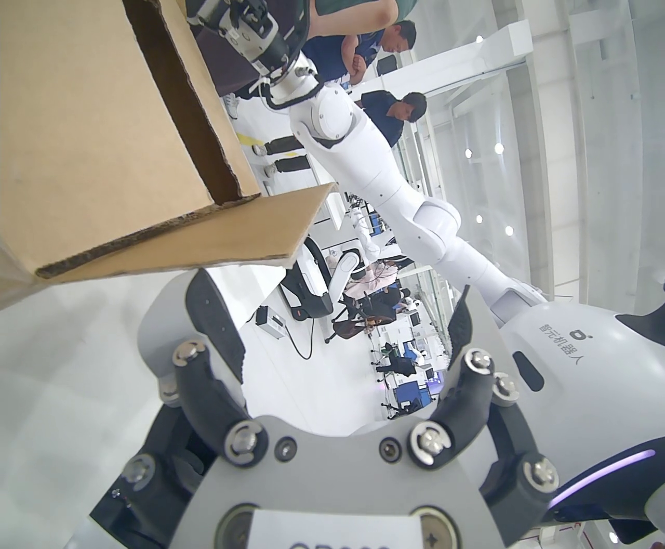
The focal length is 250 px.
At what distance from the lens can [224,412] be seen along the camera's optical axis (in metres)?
0.07

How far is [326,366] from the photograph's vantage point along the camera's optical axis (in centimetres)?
260.2

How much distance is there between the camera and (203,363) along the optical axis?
0.249 ft

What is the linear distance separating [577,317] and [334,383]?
8.627ft

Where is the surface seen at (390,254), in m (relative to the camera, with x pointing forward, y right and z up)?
(1.940, 0.409, 0.161)

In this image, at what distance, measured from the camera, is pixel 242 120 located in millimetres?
2279

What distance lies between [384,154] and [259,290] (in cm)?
40.6

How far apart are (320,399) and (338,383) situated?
0.56m

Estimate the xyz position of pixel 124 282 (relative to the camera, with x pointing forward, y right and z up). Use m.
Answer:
(0.295, -0.264, -0.009)

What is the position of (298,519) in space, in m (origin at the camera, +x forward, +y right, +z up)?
(0.046, -0.008, -0.048)

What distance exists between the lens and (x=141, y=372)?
286 mm

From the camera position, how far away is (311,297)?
202.2 centimetres

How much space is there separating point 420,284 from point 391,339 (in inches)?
53.44

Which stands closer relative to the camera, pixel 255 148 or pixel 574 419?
pixel 574 419

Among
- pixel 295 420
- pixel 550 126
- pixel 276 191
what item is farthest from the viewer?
pixel 550 126

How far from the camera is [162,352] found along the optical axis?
0.265 ft

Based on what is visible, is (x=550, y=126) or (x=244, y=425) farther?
(x=550, y=126)

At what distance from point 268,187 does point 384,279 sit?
58.45 inches

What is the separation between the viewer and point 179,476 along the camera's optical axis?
0.212 ft

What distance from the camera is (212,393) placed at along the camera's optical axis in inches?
2.75

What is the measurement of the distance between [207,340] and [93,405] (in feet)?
0.88

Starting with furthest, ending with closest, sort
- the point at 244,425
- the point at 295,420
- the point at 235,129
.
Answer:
the point at 235,129, the point at 295,420, the point at 244,425

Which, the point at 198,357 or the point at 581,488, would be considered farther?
the point at 581,488
